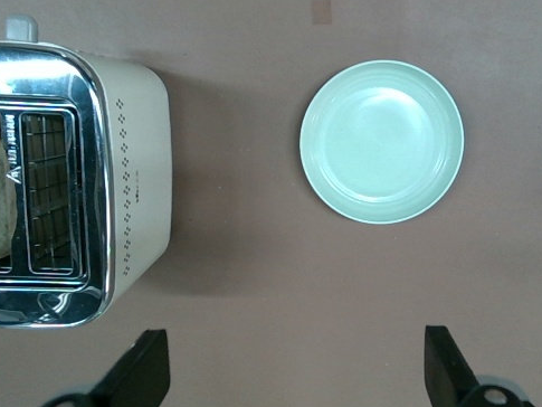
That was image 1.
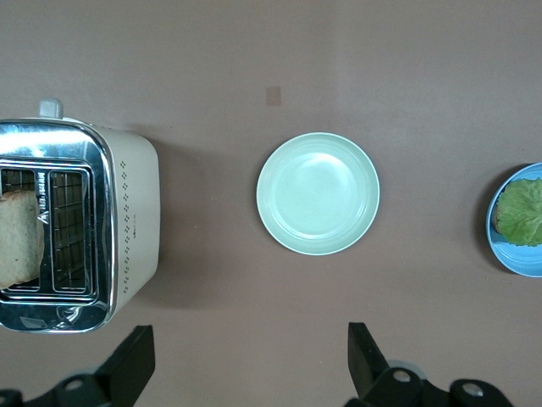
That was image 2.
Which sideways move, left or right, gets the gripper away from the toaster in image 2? Right.
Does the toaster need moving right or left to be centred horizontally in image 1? Right.
